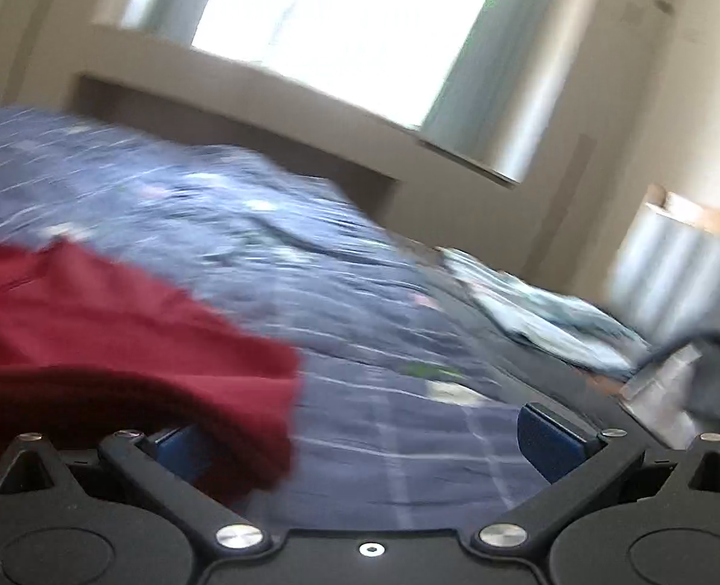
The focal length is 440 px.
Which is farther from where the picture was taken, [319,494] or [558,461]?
[319,494]

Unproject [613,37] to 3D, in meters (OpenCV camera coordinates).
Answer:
(1.217, -1.249, 1.669)

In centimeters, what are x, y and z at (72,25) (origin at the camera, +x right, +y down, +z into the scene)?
(-111.4, -102.3, 123.5)

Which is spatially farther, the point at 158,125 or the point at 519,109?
the point at 519,109

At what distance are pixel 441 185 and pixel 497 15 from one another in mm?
1107

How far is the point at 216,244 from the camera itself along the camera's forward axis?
449mm

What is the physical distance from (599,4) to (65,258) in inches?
91.70

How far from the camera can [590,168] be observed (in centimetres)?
190.0

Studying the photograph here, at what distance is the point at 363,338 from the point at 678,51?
2386mm

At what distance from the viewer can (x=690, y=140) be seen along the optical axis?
59.20 inches

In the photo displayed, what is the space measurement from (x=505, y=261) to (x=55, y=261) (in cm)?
194.4

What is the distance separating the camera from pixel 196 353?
219 millimetres

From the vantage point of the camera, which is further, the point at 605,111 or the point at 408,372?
the point at 605,111

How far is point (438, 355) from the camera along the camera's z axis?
0.400 metres

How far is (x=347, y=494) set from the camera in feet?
0.621

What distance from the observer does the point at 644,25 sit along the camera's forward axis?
65.26 inches

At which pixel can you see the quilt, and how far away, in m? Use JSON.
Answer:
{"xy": [397, 426], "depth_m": 0.263}

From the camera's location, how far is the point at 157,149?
97.8cm

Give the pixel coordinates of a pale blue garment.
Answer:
(542, 317)
